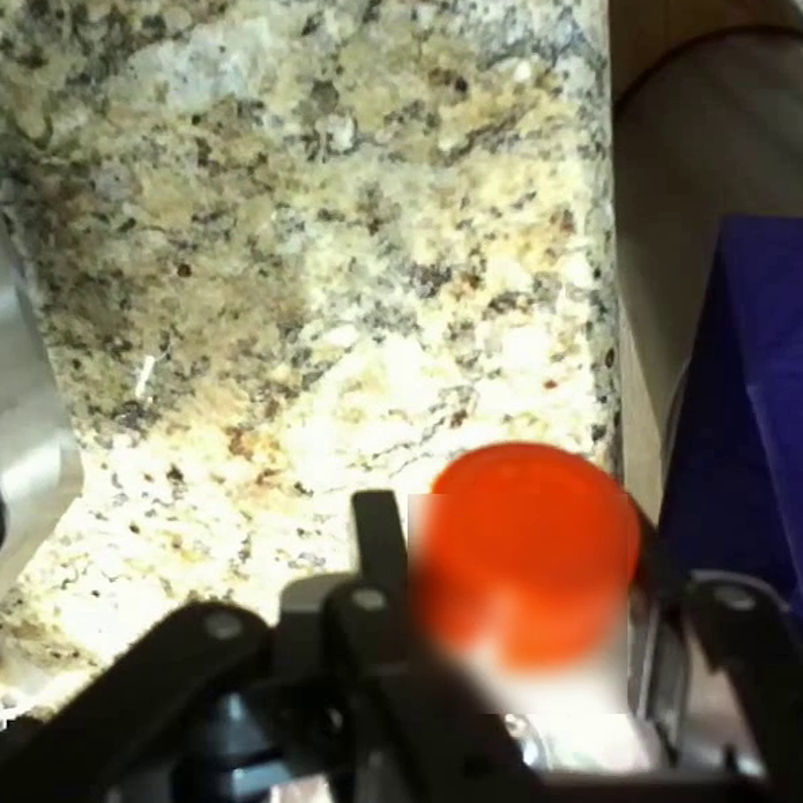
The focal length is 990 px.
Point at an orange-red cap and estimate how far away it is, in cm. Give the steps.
Location: (525, 532)
Edges: (418, 526), (627, 583)
Apparent size = √((627 - 418)² + (583 - 526)²) = 217 px
Real size ≈ 3.0 cm
Distance = focal length × real size / apparent size = 990 × 3.0 / 217 = 13.7 cm
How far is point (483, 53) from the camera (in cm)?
28.2
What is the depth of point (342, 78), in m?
0.29
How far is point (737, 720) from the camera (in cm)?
10.1
